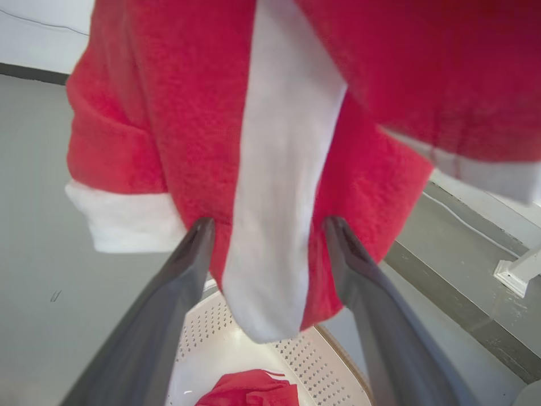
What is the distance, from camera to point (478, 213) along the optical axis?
0.816 meters

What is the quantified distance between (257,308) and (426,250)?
0.643 meters

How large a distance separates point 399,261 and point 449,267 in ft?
0.336

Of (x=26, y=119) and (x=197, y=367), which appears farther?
(x=26, y=119)

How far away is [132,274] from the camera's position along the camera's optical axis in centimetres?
53.6

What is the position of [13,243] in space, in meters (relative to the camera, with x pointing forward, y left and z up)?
(0.515, 0.511, -0.081)

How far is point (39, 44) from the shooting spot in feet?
2.642

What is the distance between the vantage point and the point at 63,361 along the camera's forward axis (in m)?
0.411

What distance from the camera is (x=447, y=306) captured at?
2.031 feet

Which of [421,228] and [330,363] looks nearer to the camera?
[330,363]

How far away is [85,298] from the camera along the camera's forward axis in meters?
0.485

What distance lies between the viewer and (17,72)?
2.731ft

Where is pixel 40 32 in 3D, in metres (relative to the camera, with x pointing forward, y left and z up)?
(0.785, 0.700, 0.520)

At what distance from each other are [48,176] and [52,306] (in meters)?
0.345

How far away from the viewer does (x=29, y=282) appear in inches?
18.82

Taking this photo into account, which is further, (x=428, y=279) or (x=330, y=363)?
(x=428, y=279)

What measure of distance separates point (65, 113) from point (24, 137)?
14.8cm

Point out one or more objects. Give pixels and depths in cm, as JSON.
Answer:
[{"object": "cream basket", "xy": [214, 340], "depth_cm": 48.6}]
